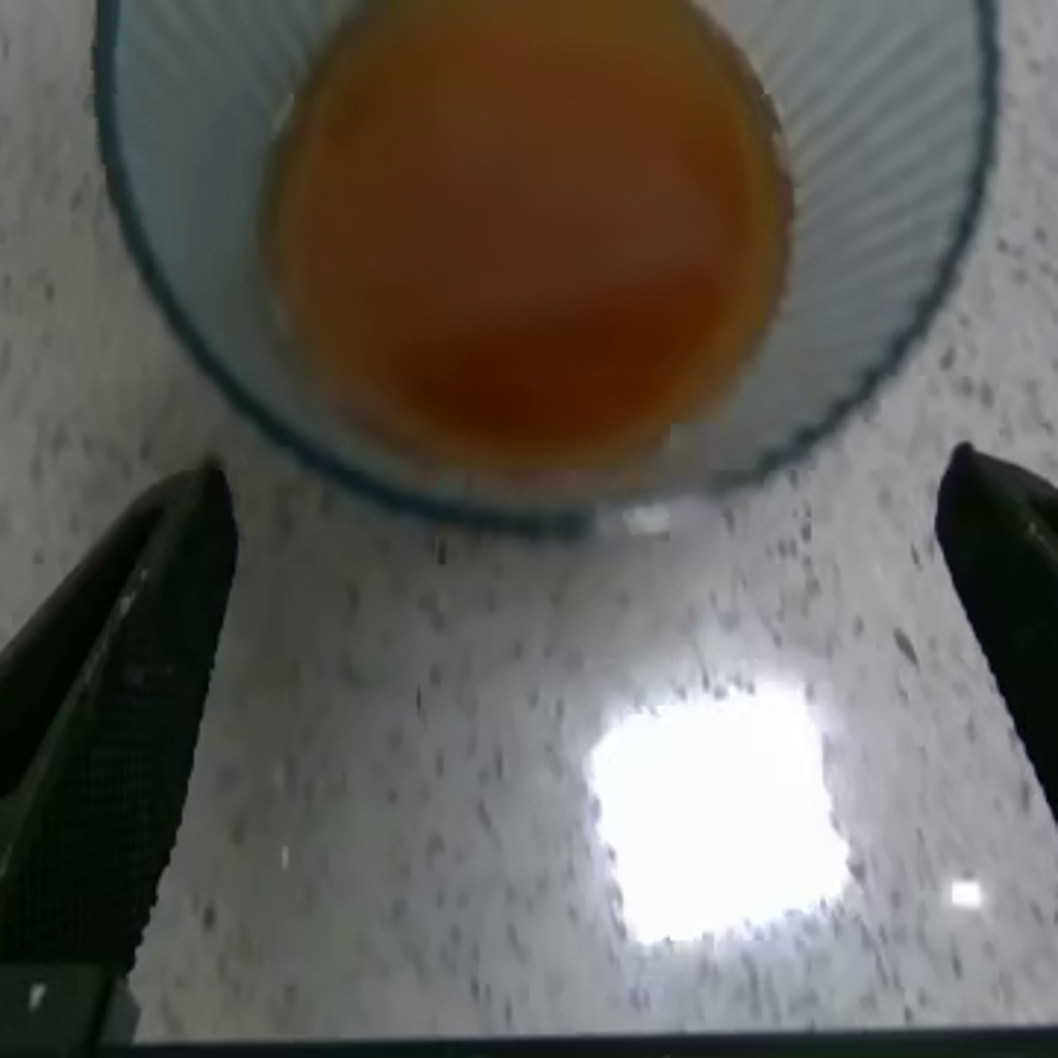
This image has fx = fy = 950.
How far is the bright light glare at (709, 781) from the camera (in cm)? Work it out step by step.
Physical size ≈ 5.1 cm
Edges: (691, 698), (743, 928)
Size in pixels = √((743 − 691)² + (928 − 698)²) = 236 px
Depth = focal length × physical size ÷ size in pixels = 950 × 5.1 ÷ 236 = 20.5 cm
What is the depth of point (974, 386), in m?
0.200
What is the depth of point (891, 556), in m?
0.201
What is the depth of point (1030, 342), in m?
0.200
